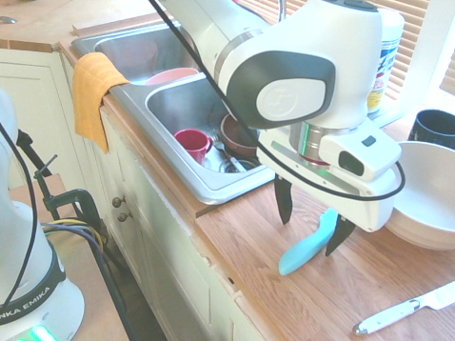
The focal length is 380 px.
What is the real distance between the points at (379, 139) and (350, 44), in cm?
12.6
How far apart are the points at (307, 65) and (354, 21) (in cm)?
6.1
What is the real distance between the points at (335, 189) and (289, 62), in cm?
19.3
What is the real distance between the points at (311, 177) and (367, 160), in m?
0.098
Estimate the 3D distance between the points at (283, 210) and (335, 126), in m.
0.205
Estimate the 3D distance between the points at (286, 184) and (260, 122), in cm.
20.1
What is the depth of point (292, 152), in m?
0.503
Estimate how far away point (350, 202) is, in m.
0.450
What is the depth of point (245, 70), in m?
0.349
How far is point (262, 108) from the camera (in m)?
0.359
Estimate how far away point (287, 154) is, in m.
0.510
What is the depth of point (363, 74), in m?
0.381
